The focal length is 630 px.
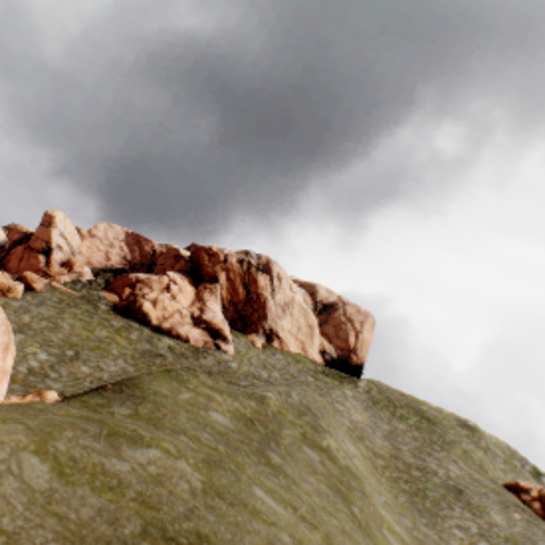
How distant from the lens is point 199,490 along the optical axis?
617 inches

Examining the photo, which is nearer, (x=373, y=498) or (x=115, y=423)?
(x=115, y=423)

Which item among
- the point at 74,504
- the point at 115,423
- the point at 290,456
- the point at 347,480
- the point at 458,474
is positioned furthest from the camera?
the point at 458,474

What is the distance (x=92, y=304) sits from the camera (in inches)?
2381

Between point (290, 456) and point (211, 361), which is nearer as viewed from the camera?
point (290, 456)

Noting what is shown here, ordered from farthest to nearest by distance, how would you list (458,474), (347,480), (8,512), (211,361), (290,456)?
(211,361)
(458,474)
(347,480)
(290,456)
(8,512)

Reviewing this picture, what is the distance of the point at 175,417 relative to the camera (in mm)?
21974

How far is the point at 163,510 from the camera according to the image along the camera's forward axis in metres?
13.8

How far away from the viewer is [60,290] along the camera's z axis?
6142cm

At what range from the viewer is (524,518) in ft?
154

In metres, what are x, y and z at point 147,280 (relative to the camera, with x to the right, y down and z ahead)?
(-13.58, 0.81, 66.81)

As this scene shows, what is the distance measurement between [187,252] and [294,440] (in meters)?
50.4

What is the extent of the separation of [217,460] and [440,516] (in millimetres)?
23668

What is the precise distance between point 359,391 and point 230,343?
48.9ft

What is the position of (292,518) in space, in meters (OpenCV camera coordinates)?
(0.45, 6.75, 17.97)

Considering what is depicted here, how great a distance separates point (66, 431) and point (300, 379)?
46992 mm

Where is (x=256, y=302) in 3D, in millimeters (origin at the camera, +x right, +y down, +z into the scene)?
(-2130, 3295, 72060)

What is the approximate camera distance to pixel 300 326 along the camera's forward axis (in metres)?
75.7

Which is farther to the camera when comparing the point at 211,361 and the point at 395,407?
the point at 395,407

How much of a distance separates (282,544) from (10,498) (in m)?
6.25

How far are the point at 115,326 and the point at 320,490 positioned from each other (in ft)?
121

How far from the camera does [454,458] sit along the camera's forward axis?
6075cm

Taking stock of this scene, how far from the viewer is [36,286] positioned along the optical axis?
58.5 m
